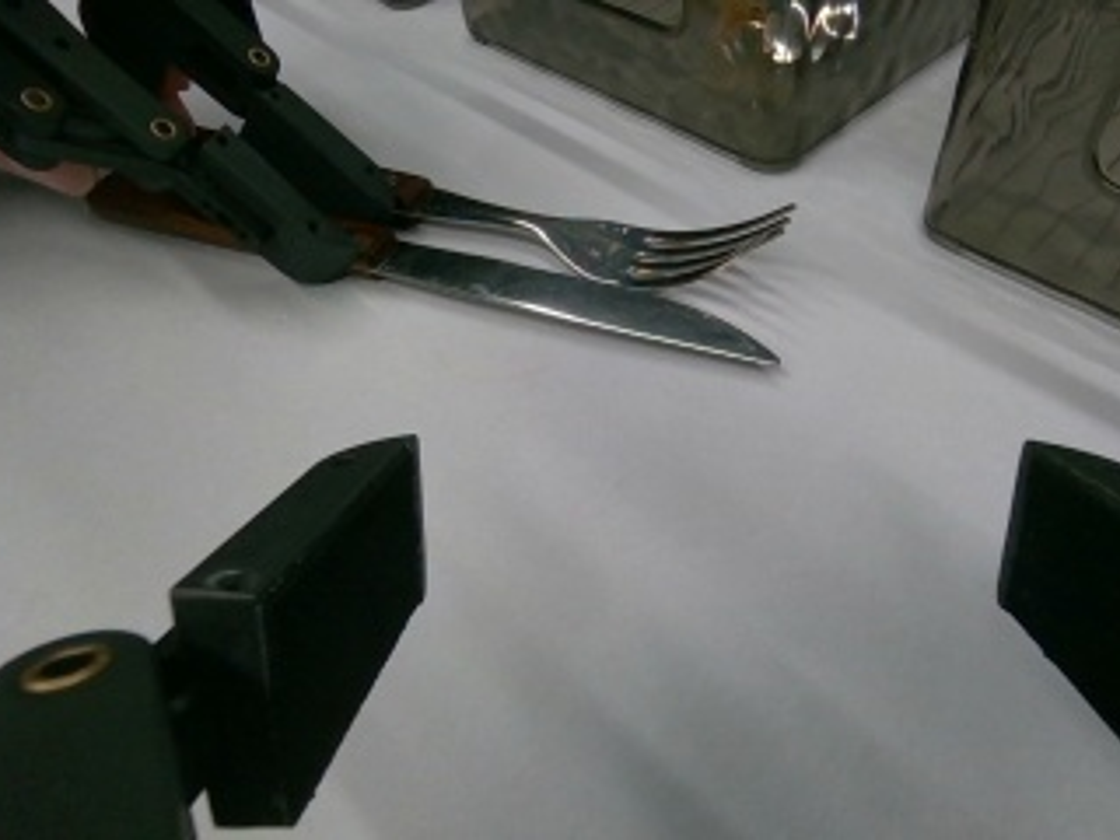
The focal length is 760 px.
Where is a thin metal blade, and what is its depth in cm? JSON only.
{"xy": [617, 309], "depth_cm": 18.8}
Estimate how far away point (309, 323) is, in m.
0.19
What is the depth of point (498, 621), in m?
0.14
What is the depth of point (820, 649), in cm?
13.3
